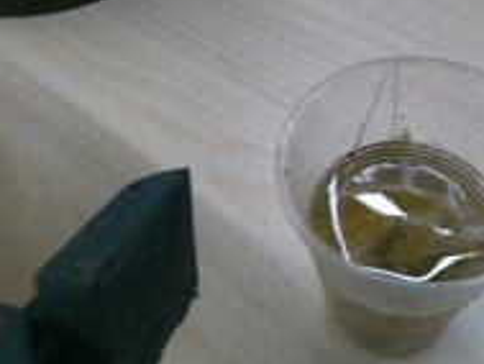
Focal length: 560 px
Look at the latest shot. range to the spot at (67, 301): 2.7 inches
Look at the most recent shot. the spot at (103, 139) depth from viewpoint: 10.6 inches
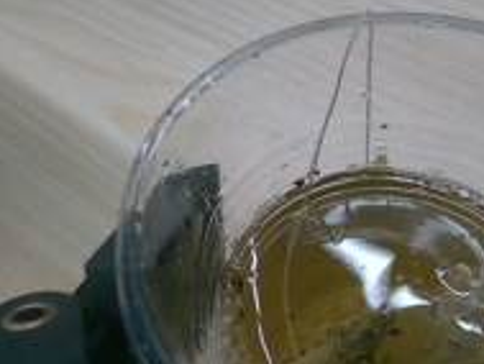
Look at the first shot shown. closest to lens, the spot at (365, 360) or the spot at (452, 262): the spot at (452, 262)
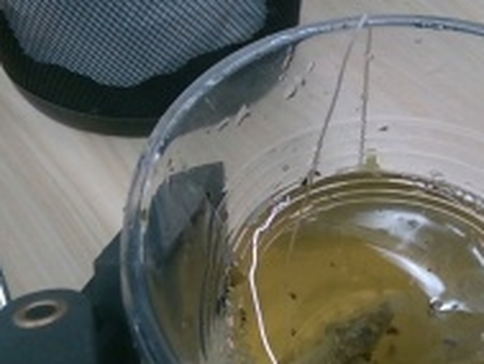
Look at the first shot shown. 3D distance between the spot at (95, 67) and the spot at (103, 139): 1.9 inches
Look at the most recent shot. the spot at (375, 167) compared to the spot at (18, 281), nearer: the spot at (375, 167)
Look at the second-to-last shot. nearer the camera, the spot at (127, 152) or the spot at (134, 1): the spot at (127, 152)
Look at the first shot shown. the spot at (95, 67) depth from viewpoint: 11.7 inches
